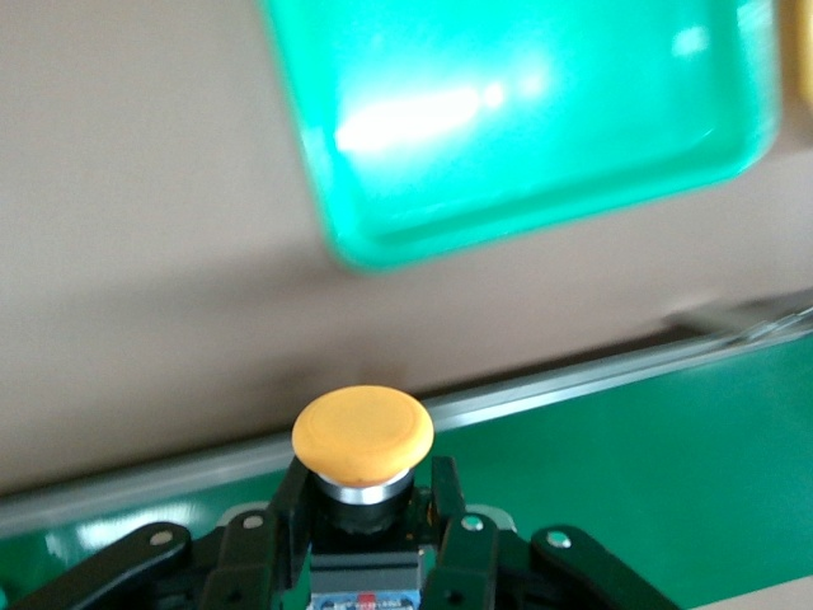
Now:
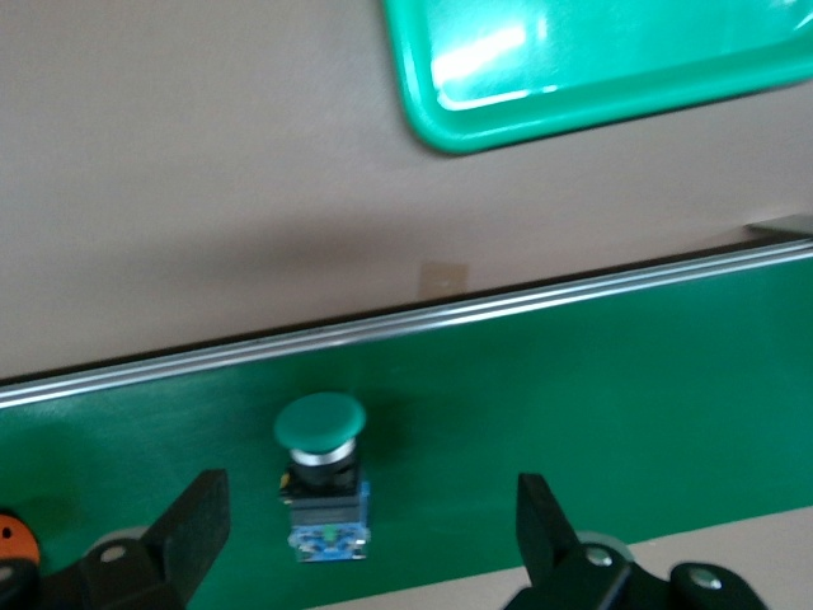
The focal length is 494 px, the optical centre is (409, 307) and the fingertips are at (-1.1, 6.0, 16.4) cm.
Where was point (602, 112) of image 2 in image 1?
[519, 221]
